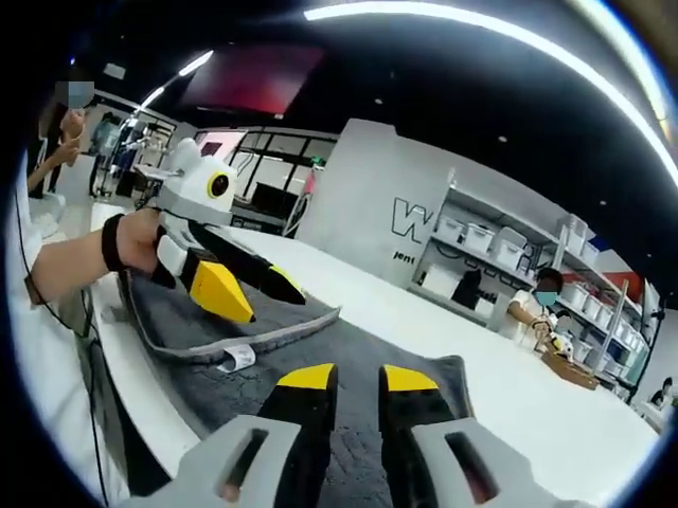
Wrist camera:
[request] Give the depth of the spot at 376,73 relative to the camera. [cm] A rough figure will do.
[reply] Roughly 178 centimeters.
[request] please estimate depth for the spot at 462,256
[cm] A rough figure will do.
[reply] Roughly 253 centimeters.
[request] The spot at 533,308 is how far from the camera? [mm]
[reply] Roughly 1201 millimeters.
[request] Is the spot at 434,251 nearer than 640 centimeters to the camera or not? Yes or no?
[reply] Yes.
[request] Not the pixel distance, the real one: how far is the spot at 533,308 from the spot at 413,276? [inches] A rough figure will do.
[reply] Roughly 57 inches.
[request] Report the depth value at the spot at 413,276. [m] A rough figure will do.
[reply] Roughly 2.50 meters.
